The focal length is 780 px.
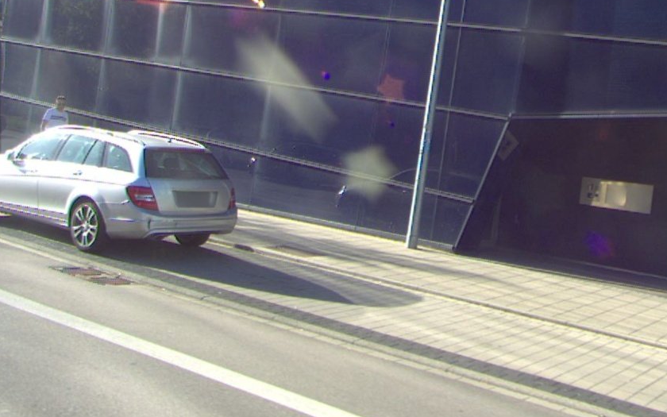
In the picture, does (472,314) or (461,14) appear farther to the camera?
(461,14)

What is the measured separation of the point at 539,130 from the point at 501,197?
4.42 ft

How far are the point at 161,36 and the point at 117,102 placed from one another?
1944 millimetres

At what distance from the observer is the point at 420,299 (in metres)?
8.96

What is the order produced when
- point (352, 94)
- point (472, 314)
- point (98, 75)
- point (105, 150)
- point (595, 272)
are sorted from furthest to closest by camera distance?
1. point (98, 75)
2. point (352, 94)
3. point (595, 272)
4. point (105, 150)
5. point (472, 314)

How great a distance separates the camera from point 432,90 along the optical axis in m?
12.5

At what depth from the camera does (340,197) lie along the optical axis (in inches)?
562

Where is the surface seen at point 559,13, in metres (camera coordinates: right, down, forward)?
(3.44, -2.87, 11.52)

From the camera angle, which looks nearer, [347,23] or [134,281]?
[134,281]

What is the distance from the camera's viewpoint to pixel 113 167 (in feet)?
32.9

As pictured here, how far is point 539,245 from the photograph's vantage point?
541 inches

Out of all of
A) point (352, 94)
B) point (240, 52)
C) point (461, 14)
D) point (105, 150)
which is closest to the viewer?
point (105, 150)

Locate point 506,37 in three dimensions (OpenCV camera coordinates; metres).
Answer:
(2.74, -2.60, 12.09)

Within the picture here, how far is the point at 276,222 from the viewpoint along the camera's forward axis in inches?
550

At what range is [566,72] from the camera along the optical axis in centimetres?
1144

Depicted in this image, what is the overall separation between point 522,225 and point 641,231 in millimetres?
2243

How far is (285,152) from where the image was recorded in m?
15.3

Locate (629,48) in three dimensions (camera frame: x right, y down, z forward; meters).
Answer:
(4.26, -2.22, 10.74)

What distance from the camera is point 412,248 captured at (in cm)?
1245

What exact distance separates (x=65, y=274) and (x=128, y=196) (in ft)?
4.95

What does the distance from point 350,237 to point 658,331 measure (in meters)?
5.81

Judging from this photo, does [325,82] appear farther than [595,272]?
Yes

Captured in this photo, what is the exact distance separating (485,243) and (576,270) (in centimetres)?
229
